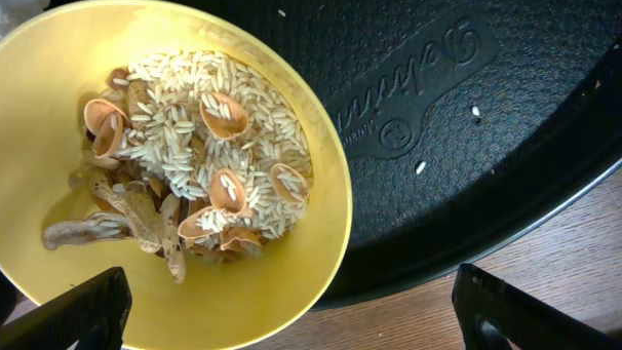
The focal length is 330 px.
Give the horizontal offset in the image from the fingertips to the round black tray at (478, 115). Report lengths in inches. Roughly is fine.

3 inches right

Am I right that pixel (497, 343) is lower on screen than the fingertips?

Yes

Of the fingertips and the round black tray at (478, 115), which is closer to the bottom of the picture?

The fingertips

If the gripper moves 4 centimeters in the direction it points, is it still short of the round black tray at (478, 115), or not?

Yes

